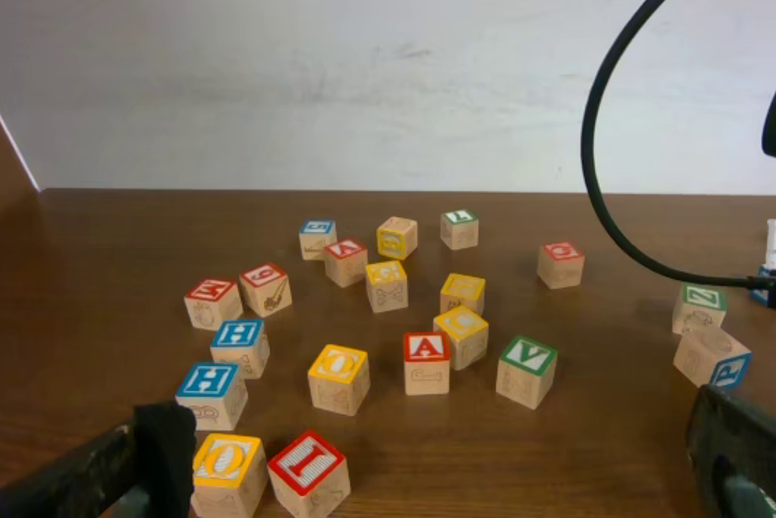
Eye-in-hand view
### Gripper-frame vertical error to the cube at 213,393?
down 0.127 m

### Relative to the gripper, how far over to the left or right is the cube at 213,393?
left 0.128 m

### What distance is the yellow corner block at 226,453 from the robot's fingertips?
0.198 m

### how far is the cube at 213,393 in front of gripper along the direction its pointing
0.147 m

